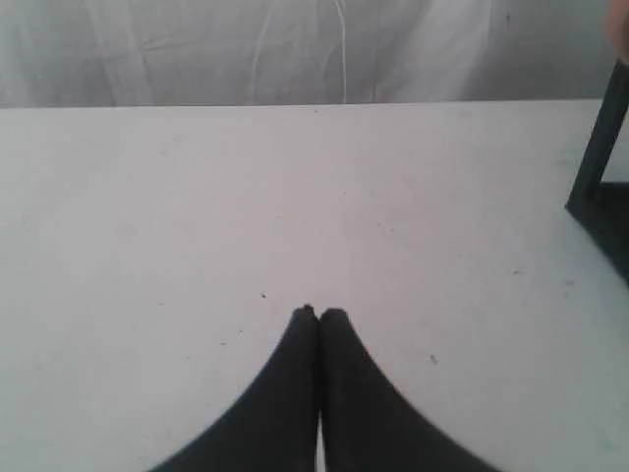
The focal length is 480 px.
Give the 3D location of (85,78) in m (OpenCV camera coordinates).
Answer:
(-0.356, -0.212, 0.762)

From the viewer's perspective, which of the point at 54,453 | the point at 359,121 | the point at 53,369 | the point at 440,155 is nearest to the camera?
the point at 54,453

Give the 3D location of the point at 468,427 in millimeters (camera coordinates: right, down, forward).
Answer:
(89, 122, 280)

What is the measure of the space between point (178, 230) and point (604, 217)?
381mm

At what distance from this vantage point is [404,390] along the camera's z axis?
300 millimetres

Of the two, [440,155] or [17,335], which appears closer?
[17,335]

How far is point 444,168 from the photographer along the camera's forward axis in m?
0.55

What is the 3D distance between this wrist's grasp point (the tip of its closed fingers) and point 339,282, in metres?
0.27

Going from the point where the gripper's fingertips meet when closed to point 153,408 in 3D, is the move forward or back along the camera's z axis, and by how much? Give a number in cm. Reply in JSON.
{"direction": "forward", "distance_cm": 16.8}

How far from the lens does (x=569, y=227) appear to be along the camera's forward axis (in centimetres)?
45.4

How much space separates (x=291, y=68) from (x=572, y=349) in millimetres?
573

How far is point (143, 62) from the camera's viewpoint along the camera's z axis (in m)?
0.75

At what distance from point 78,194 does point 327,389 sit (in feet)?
1.55

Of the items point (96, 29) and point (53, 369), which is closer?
point (53, 369)

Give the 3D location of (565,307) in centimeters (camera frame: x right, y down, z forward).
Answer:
(18.9, 7.0, 36.6)

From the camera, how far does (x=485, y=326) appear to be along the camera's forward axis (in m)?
0.35

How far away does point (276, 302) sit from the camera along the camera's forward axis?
36.3 centimetres

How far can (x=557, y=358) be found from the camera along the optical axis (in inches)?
12.81

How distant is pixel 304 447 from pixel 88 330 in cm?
31.6

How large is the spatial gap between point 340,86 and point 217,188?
0.35 meters

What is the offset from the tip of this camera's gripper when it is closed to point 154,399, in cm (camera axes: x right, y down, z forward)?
(-9.7, 7.9, 17.3)

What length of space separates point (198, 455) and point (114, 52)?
2.581 feet

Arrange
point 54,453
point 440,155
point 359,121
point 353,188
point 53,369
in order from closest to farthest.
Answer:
point 54,453 → point 53,369 → point 353,188 → point 440,155 → point 359,121

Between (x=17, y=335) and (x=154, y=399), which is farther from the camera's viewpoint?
(x=17, y=335)

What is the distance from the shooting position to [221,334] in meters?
0.34

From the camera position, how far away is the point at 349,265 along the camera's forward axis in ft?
1.31

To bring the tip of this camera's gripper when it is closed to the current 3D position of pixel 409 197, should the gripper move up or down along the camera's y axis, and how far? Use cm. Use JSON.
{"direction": "up", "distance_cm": 4.9}
